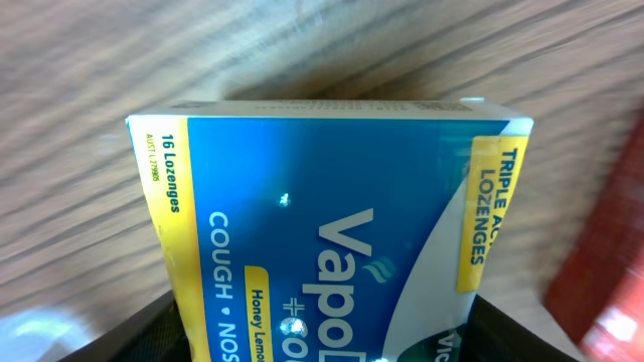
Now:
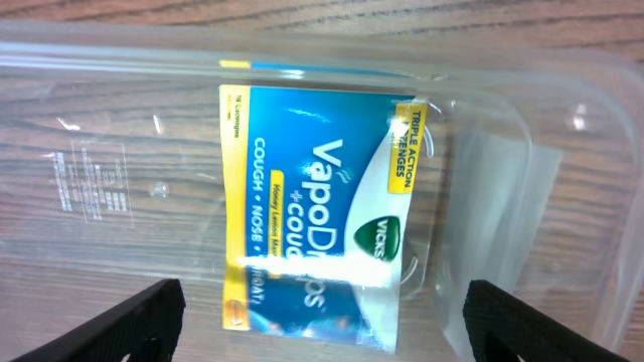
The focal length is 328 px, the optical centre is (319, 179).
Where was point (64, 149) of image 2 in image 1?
out of view
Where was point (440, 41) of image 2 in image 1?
[72, 275]
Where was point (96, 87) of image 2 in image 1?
out of view
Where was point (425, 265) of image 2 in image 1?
out of view
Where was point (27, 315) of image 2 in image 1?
out of view
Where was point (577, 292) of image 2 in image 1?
out of view
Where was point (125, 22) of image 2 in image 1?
out of view
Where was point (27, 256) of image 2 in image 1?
out of view
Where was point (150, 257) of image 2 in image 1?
out of view
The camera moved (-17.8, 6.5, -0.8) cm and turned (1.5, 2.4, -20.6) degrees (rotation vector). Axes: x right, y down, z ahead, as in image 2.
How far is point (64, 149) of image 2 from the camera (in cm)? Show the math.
Match in image 1: out of view, so can't triangulate
Estimated depth ~ 17.9 cm
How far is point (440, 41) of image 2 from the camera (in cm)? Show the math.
Match in image 1: (72, 275)
Lens distortion: small
Without the rotation = (72, 275) rotated by (-1.5, -2.4, 20.6) degrees = (28, 188)
Parallax in x = 28 - 440 = -412 px
Pixels from centre = 28 - 319 = -291 px
Depth = (focal length * move right - pixels from centre * move ahead) / parallax = (328 * (-17.8) - (-291) * (-0.8)) / (-412) = (-5838.4 - 232.8) / (-412) = -6071.2 / (-412) = 14.7 cm
